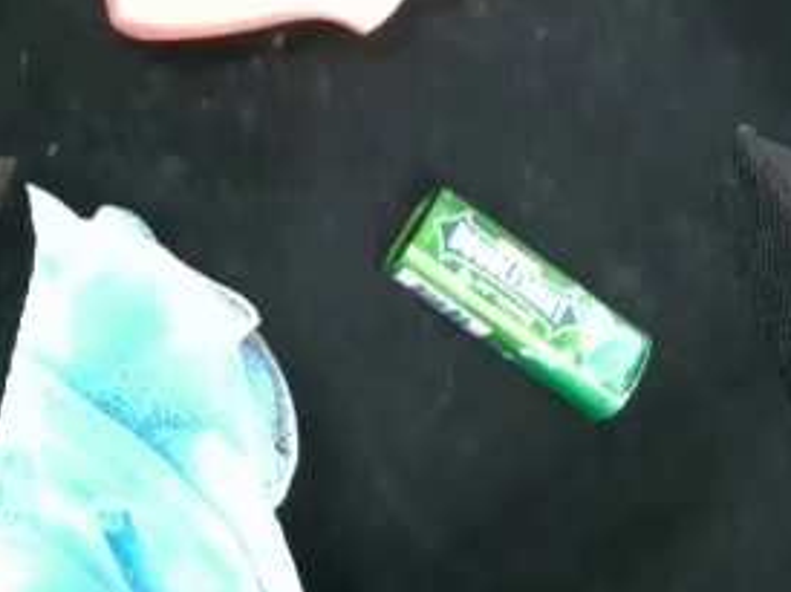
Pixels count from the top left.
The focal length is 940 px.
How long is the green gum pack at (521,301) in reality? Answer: 84 mm.
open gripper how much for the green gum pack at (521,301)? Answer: 30 mm.
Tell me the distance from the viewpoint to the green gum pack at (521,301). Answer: 272 mm.
